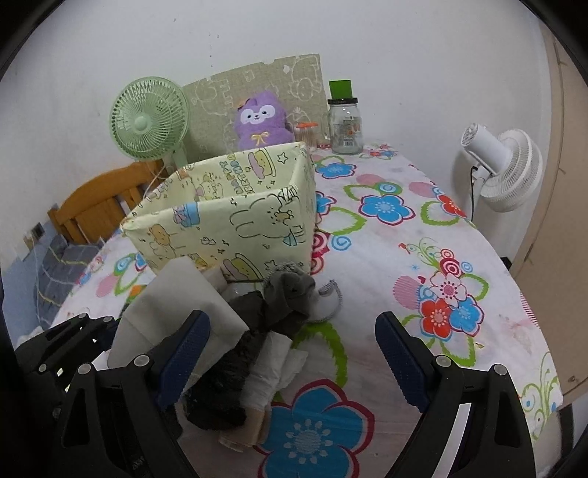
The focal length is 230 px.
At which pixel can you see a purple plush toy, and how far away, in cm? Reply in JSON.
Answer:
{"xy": [261, 121], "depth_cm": 48.5}

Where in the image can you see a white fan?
[504, 169]

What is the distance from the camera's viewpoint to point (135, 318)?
104 millimetres

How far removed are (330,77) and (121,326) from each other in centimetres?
68.4

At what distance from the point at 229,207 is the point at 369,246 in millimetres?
157

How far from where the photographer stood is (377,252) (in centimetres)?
23.5

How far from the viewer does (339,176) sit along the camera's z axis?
402 mm

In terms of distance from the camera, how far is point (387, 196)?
32.1cm

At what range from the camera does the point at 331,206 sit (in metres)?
0.322

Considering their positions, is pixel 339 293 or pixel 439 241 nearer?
pixel 339 293

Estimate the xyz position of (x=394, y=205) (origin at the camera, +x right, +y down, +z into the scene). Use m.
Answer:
(0.147, -0.067, 0.300)

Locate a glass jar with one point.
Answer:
[344, 129]

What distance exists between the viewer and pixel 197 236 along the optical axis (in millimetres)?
194

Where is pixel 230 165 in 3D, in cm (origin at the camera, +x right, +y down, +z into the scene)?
(-8.7, -12.2, 29.5)

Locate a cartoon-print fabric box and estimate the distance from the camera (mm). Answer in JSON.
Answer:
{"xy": [235, 221], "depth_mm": 178}

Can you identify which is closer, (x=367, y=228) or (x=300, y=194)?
(x=300, y=194)

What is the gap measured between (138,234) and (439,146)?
82.1 centimetres

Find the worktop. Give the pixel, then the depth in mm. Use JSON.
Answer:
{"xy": [397, 257], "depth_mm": 223}

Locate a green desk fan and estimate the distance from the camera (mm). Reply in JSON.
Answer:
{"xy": [151, 120], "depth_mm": 363}

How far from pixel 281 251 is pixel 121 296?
24.9cm

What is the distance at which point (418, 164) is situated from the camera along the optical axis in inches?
24.71

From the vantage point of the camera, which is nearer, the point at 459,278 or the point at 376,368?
the point at 376,368

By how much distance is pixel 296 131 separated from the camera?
0.524m
